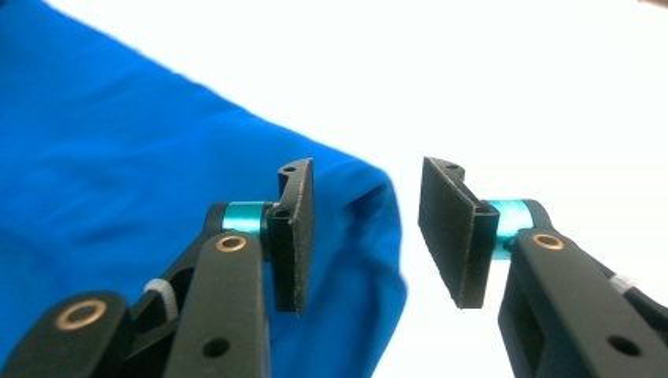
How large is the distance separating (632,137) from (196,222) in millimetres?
270

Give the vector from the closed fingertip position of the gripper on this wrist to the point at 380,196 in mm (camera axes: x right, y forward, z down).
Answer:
(15, 62, -3)

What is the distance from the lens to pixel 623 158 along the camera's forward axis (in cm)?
20.7

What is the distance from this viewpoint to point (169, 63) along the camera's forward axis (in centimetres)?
24.4

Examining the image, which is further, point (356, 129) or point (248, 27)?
point (248, 27)

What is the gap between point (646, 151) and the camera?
210 millimetres

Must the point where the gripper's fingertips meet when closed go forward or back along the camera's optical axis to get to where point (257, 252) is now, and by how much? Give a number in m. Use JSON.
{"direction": "back", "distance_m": 0.043}

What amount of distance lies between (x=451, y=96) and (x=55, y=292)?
248 millimetres

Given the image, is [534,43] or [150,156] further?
[534,43]

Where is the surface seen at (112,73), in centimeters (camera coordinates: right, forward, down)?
(-14.9, 22.9, -7.8)

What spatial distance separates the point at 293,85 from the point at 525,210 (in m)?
0.185

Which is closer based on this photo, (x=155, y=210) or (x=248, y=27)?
(x=155, y=210)

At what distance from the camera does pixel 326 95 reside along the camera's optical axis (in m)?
0.230

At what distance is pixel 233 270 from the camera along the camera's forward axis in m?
0.064

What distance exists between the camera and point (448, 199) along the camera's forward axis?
0.092 m

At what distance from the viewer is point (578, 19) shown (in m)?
0.304

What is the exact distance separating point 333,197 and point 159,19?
22.7 cm

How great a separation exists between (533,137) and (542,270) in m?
0.181

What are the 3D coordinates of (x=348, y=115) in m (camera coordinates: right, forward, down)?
(0.010, 0.219, -0.046)

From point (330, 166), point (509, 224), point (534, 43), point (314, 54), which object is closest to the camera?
point (509, 224)

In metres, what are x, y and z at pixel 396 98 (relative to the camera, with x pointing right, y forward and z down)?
(0.042, 0.231, -0.061)

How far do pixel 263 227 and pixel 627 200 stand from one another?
0.682 ft

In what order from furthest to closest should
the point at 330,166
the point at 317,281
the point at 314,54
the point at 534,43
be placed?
1. the point at 534,43
2. the point at 314,54
3. the point at 330,166
4. the point at 317,281

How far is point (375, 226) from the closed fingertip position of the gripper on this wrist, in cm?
5.8

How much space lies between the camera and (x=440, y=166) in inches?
4.01

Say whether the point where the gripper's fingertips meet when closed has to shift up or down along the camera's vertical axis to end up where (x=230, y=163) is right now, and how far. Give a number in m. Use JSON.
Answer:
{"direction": "up", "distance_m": 0.021}

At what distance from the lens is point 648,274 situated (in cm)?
16.3
